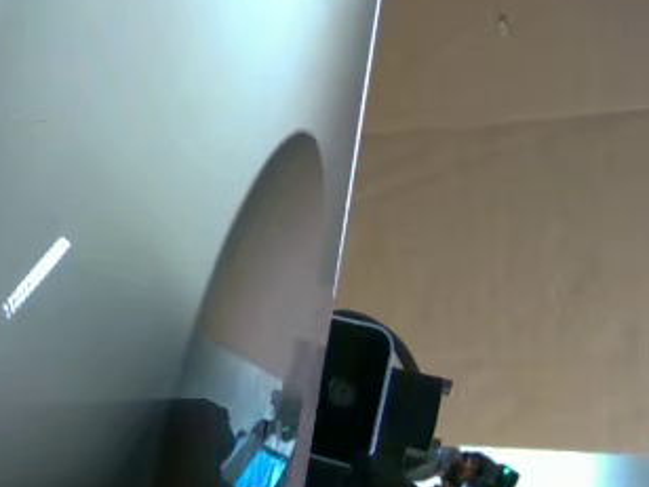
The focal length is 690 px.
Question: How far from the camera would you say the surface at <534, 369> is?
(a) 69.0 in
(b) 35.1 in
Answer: (b)

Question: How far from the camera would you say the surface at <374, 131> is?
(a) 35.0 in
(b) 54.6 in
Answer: (a)

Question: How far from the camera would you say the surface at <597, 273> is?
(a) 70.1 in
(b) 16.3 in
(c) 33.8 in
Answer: (c)

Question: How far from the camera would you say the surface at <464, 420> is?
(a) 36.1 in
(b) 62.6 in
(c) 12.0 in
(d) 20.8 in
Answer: (a)

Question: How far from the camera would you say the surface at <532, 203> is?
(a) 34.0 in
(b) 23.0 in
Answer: (a)

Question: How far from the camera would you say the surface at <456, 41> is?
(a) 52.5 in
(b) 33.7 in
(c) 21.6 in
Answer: (b)

